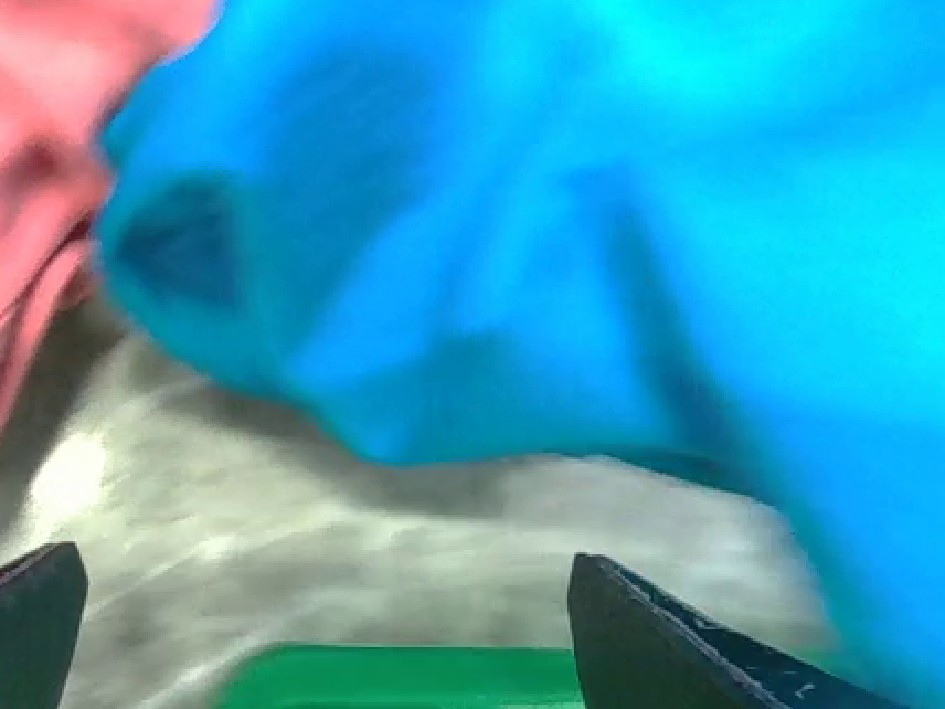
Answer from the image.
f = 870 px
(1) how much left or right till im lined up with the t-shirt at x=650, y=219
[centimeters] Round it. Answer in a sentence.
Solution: I need to move sideways to line up with the t-shirt at x=650, y=219, and the move is 6 cm to the right.
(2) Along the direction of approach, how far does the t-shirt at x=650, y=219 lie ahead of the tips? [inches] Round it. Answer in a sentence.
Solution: To be level with the t-shirt at x=650, y=219, the gripper must still advance 2 in.
